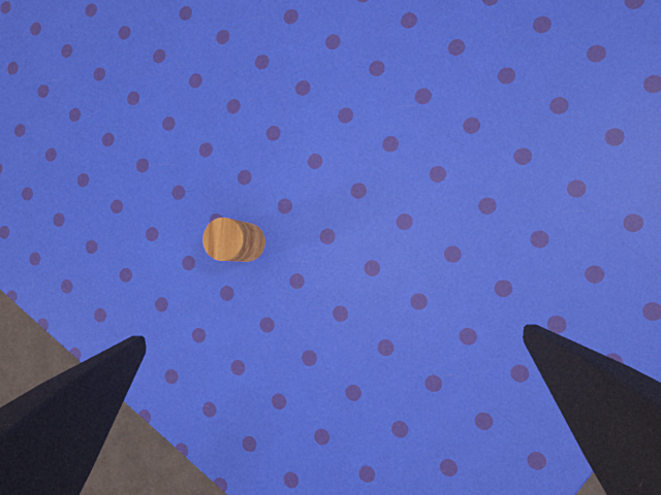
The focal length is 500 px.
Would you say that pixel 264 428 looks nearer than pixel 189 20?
Yes

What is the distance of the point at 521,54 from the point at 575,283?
0.615 ft

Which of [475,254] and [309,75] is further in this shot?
[309,75]

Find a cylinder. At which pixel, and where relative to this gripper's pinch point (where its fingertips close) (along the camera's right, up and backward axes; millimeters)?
[233, 240], offset (-79, 31, -259)

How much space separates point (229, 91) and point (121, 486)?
1.226 meters

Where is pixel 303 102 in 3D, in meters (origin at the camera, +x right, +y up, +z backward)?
(-0.024, 0.129, -0.447)

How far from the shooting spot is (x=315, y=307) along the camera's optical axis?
436 millimetres

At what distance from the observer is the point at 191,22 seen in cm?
47.7

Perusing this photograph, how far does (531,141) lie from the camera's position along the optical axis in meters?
0.400

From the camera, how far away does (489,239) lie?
404 mm

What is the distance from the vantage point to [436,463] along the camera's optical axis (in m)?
0.406

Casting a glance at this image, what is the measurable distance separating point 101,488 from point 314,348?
1.196 meters

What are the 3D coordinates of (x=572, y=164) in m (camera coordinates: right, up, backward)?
(0.189, 0.065, -0.392)

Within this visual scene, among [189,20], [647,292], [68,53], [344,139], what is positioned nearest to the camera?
[647,292]

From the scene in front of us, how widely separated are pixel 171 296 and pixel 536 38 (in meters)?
0.384

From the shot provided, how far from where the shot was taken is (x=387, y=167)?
1.398ft

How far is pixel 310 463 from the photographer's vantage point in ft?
1.414

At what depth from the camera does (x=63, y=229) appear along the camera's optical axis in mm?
501
